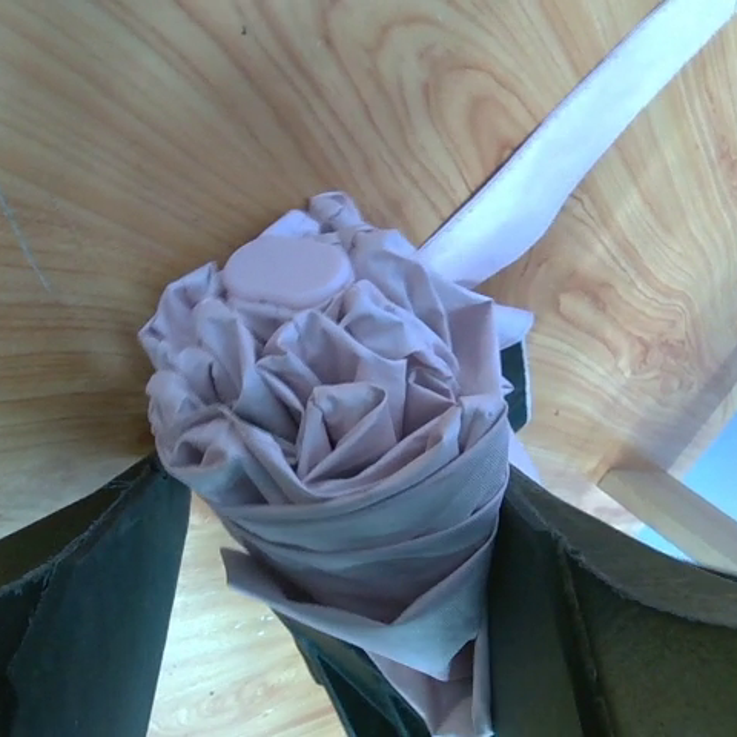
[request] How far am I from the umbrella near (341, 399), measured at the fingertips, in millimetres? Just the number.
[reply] 46
